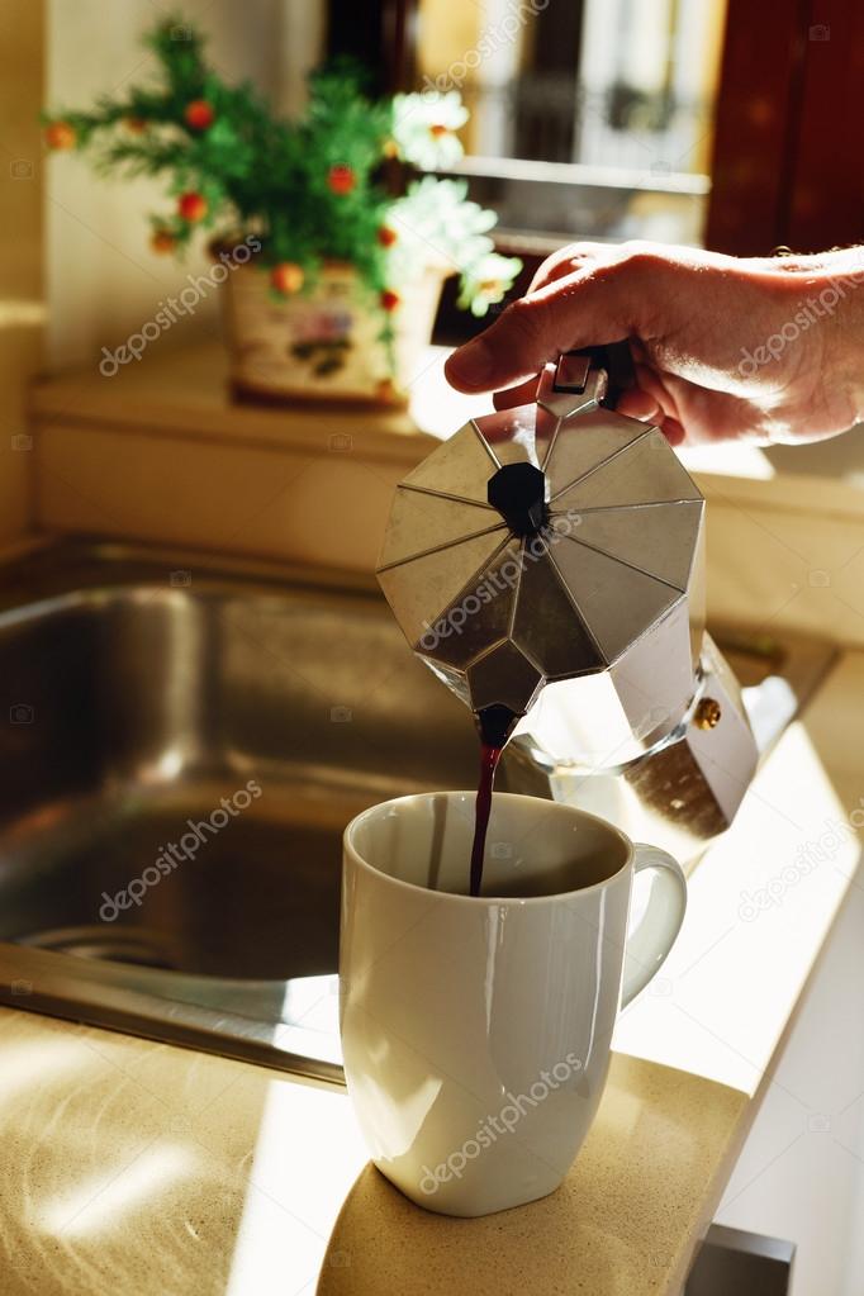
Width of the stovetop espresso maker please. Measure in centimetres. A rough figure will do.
9 cm.
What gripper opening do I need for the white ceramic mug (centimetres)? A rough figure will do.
8 cm.
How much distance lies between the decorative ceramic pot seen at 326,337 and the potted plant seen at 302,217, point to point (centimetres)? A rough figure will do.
7 cm.
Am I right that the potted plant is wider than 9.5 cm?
Yes.
